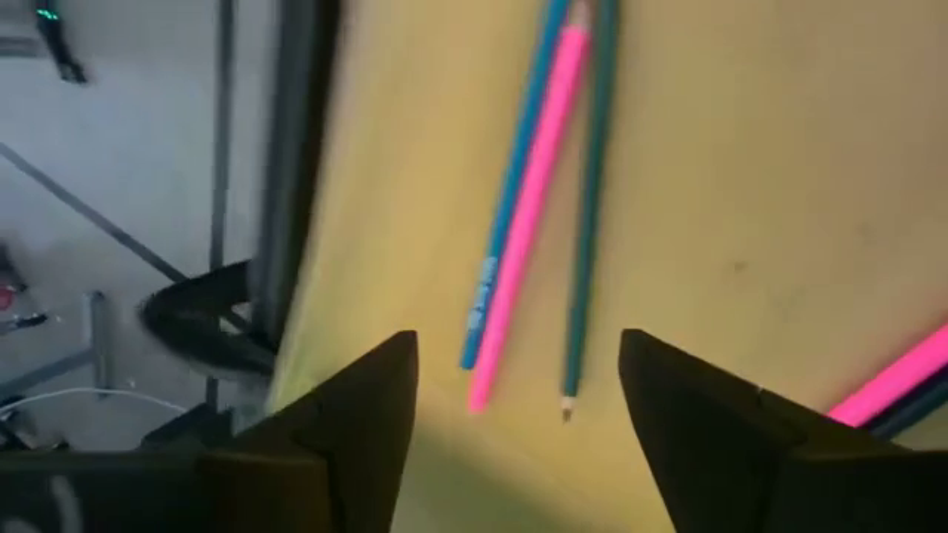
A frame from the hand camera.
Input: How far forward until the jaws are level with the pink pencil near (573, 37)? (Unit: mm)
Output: 74 mm
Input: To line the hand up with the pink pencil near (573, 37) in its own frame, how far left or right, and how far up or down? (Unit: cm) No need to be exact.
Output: 2 cm to the right / 7 cm up
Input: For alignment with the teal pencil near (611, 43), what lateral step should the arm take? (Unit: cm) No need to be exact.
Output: 3 cm to the right
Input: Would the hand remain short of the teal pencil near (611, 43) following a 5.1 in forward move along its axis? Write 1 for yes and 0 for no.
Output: 0
